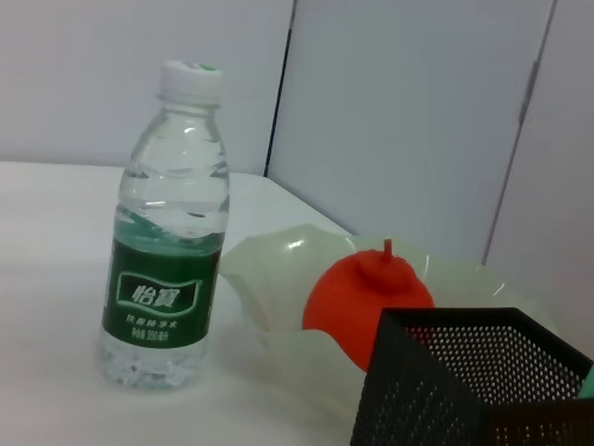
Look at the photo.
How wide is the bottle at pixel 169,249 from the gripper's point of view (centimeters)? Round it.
6

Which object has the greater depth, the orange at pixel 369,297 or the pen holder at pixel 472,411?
orange

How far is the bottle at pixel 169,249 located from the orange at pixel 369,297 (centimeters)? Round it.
14

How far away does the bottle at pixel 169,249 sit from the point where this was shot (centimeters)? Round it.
38

